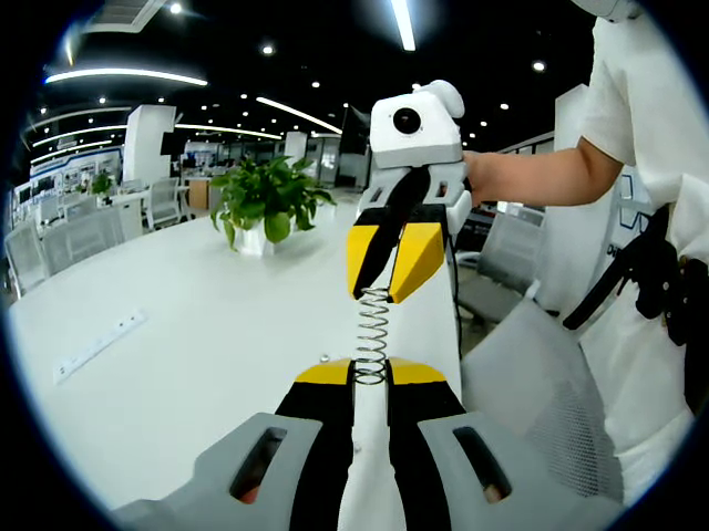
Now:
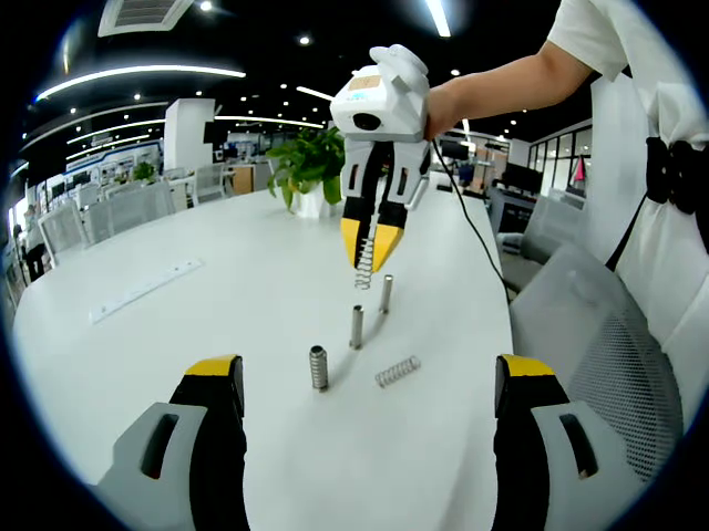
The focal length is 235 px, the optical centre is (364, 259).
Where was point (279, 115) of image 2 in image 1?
[238, 125]
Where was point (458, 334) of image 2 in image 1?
hidden
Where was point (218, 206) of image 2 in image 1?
[165, 235]
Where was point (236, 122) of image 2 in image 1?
[196, 131]
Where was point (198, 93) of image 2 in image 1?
[161, 100]
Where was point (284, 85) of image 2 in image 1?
[244, 95]
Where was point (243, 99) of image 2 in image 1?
[203, 107]
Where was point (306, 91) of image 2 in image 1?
[266, 102]
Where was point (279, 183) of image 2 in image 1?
[222, 216]
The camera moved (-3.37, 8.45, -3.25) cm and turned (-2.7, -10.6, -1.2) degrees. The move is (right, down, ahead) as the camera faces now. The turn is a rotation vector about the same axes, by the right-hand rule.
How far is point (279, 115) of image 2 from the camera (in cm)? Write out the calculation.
Same point in image 1: (238, 125)
Lens distortion: too large to triangulate
Depth by eye ~ 544.5 cm
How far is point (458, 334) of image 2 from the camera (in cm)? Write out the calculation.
Same point in image 1: hidden, so can't triangulate
Depth by eye ~ 29.5 cm
